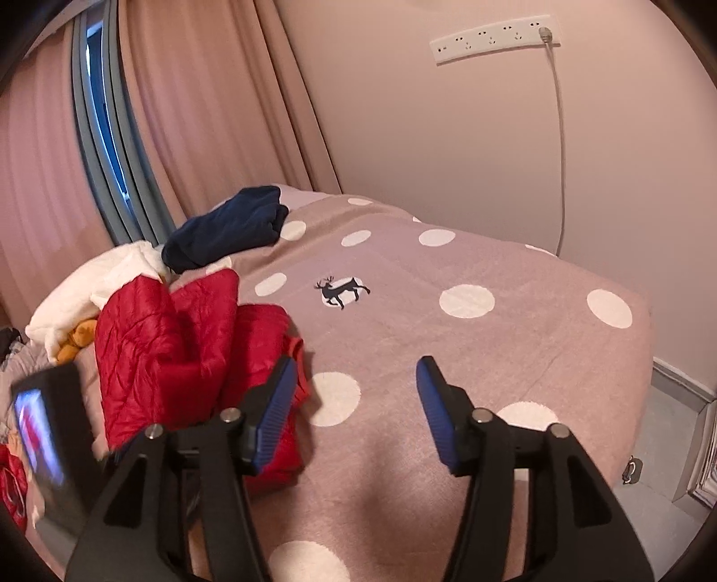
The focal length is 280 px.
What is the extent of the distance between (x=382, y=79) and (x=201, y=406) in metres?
1.138

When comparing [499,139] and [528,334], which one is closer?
[528,334]

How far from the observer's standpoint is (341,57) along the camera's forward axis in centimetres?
88.7

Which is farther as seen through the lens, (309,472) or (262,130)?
(262,130)

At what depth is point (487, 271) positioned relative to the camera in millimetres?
357

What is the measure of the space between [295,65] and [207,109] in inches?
21.03

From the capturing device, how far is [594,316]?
0.229 metres

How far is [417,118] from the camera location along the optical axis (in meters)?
0.833

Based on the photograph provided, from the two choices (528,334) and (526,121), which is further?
(526,121)

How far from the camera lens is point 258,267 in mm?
592

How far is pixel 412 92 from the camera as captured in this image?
2.528 ft

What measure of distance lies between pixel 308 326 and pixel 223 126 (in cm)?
126.3

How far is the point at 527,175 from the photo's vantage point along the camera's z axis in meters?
0.628

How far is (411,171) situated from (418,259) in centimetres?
74.1

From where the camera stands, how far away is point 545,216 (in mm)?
647

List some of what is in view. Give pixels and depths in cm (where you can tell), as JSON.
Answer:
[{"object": "power strip", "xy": [493, 38]}, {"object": "jacket", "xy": [179, 349]}, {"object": "navy garment", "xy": [223, 228], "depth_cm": 58.7}]

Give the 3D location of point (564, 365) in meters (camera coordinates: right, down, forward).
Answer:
(0.195, 0.069, 0.202)

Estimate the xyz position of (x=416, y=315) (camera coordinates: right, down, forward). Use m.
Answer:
(0.068, 0.027, 0.330)
